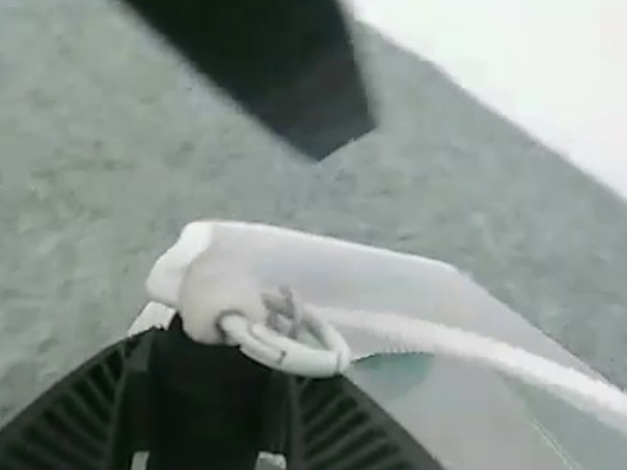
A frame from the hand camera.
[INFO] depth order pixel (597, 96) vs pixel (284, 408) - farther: pixel (597, 96)
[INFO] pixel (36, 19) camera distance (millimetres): 411
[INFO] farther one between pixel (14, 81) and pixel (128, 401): pixel (14, 81)
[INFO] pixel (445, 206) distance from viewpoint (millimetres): 398
